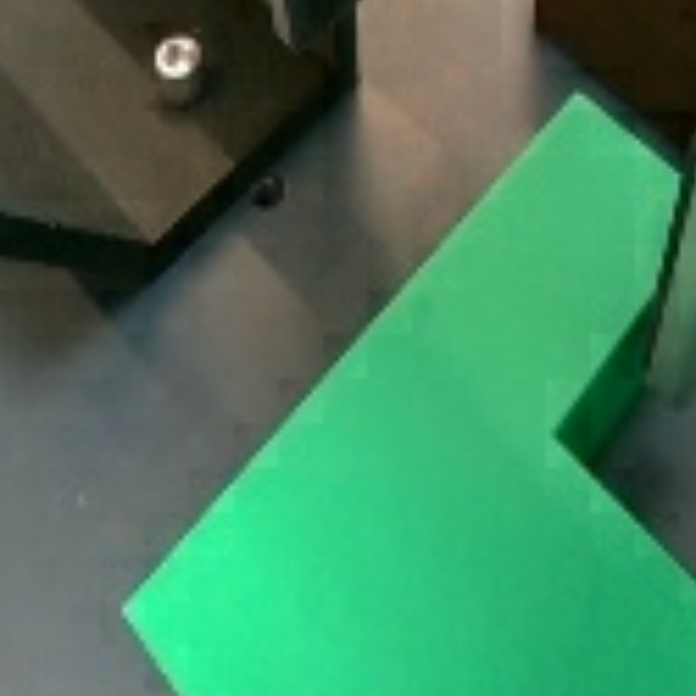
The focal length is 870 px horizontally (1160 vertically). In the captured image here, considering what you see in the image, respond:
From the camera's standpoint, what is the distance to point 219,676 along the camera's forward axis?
114 mm

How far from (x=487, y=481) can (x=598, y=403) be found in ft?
0.089

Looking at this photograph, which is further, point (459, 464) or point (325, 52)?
point (325, 52)

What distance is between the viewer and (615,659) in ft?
0.362

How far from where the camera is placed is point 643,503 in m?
0.151

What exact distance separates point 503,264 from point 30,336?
95 millimetres

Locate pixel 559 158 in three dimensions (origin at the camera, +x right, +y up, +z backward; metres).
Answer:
(0.036, 0.024, -0.146)

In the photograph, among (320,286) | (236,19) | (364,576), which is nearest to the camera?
(364,576)

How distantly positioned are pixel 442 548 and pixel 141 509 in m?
0.063

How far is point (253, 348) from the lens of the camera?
171 mm

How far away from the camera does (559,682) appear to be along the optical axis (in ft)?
0.360

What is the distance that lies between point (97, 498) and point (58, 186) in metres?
0.044

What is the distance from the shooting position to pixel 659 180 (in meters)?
0.143

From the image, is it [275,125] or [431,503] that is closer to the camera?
[431,503]

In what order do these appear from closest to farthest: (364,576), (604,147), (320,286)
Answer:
(364,576)
(604,147)
(320,286)

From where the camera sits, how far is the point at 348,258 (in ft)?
0.585

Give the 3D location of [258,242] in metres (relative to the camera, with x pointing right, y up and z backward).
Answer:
(-0.018, 0.016, -0.182)

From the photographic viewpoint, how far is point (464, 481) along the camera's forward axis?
12.3 centimetres

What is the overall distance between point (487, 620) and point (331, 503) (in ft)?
0.082

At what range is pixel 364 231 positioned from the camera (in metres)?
0.181

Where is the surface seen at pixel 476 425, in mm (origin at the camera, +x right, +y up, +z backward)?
(19, -9, -126)

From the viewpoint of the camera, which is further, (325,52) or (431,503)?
(325,52)

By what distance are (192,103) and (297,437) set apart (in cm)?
8.4
